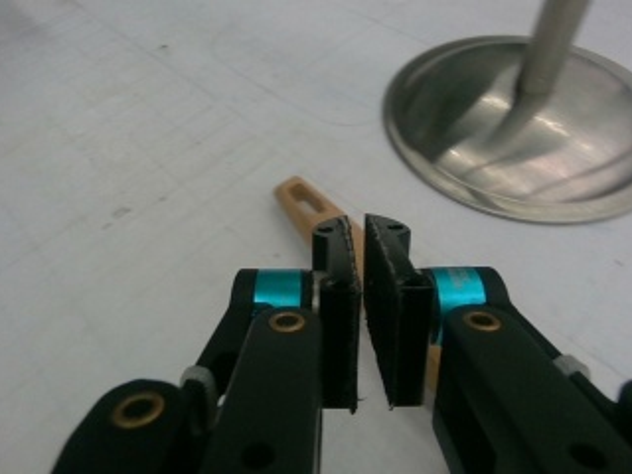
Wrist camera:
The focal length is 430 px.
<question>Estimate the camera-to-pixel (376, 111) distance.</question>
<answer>23.9 cm</answer>
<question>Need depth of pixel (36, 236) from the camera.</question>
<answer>20.3 cm</answer>
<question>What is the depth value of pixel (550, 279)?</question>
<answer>17.5 cm</answer>
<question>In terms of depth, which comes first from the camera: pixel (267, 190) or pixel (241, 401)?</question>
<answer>pixel (241, 401)</answer>
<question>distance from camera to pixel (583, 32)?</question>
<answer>27.1 cm</answer>
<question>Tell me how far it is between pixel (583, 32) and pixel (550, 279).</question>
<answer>19.1 cm</answer>
